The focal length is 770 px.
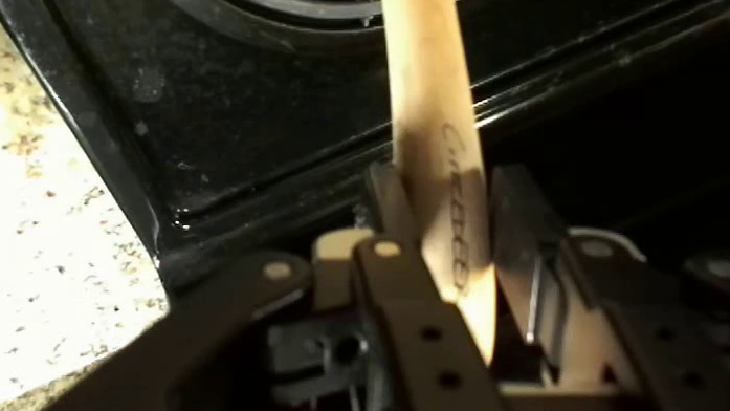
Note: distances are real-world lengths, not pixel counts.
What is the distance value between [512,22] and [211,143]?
0.511ft

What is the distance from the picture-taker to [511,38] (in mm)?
377

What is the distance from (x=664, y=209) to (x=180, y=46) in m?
0.220

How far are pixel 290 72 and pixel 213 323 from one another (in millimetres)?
251

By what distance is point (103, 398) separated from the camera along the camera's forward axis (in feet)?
0.304

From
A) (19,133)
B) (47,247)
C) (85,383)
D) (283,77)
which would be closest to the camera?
(85,383)

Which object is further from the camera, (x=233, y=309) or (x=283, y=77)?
(x=283, y=77)

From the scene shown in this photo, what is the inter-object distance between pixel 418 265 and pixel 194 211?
26.3 cm

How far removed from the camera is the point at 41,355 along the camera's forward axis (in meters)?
0.470

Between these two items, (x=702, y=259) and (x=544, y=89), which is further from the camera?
(x=544, y=89)

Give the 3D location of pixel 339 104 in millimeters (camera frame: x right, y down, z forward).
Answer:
(-12, -49, 365)

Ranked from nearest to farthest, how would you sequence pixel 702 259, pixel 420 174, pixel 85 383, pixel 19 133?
pixel 85 383 < pixel 702 259 < pixel 420 174 < pixel 19 133

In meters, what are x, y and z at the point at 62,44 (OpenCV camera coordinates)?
(-0.120, -0.064, 0.293)

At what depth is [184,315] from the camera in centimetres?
10.9

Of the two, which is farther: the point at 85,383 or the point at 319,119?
the point at 319,119

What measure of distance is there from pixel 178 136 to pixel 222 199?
0.043m

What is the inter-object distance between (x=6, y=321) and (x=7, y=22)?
0.751 ft

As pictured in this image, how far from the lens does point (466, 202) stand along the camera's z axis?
0.164 metres

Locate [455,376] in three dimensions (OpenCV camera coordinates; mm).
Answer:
(10, 20, 93)

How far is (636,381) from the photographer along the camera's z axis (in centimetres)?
9.4

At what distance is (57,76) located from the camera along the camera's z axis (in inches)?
11.76

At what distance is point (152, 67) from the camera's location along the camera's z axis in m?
0.320

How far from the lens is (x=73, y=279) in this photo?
1.453 feet
